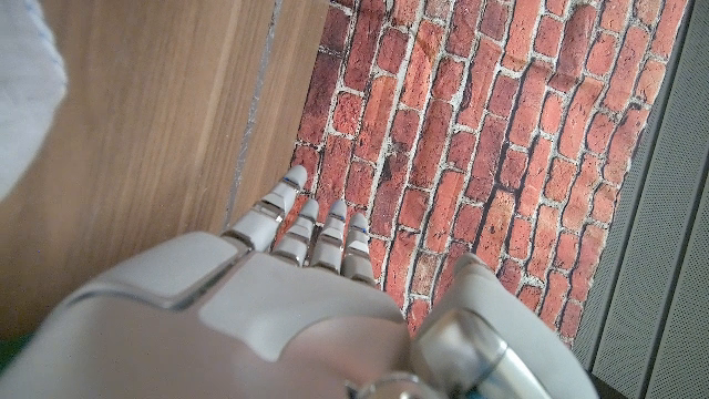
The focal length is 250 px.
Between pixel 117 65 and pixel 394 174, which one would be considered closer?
pixel 117 65

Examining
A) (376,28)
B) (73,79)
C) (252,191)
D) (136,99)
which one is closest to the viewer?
(73,79)

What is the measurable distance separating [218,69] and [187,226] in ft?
0.398

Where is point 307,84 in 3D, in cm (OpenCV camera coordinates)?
(-10.6, -23.5, 50.7)

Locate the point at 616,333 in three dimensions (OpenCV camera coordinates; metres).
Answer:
(1.212, 0.543, 1.158)

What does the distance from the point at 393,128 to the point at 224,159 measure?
413 millimetres

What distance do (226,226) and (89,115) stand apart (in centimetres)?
19.0

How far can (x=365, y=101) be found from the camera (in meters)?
0.560

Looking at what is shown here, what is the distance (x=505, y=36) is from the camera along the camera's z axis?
0.570 m

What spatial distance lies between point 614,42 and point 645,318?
3.744 feet

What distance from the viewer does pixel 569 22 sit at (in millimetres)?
578

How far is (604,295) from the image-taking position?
4.072ft

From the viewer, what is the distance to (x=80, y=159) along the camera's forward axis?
109mm

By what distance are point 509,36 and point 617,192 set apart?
1.514 ft

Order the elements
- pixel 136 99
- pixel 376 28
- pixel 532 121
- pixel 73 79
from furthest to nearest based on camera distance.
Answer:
pixel 532 121
pixel 376 28
pixel 136 99
pixel 73 79

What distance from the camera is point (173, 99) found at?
0.155 meters

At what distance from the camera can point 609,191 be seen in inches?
24.75

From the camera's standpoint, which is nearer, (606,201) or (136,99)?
(136,99)

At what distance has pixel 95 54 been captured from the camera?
4.13 inches

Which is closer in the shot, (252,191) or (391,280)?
(252,191)

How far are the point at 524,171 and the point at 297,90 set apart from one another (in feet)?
1.806

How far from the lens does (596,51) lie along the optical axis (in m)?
0.583

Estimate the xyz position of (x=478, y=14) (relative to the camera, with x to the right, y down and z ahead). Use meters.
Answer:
(0.272, -0.408, 0.563)
